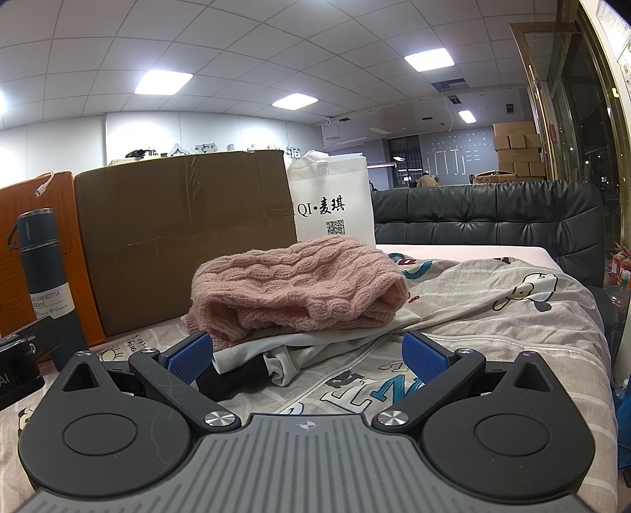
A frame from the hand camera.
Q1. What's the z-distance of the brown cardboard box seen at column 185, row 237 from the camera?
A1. About 471 millimeters from the camera.

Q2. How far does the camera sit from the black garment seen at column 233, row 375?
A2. The depth is 236 millimeters.

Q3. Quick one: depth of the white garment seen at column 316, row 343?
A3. It's about 266 millimeters away.

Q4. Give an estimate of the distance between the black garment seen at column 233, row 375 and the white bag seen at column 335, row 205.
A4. Best guess: 520 millimeters.

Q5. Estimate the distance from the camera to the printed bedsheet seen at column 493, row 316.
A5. The printed bedsheet seen at column 493, row 316 sits about 259 millimeters away.

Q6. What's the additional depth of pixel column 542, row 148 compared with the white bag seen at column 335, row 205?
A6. Pixel column 542, row 148 is 1789 millimeters farther back.

